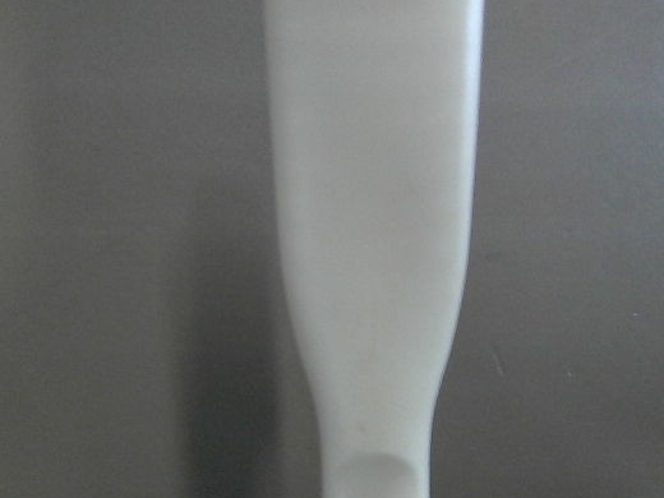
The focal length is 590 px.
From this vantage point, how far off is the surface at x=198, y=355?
Roughly 34.5cm from the viewpoint.

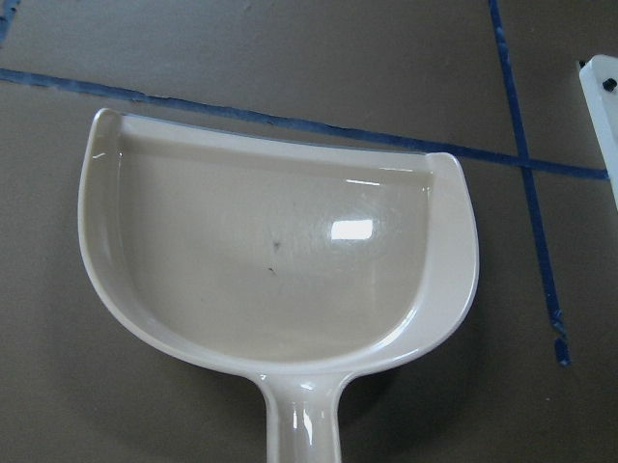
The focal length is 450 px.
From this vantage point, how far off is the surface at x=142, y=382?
Roughly 23.7cm from the viewpoint.

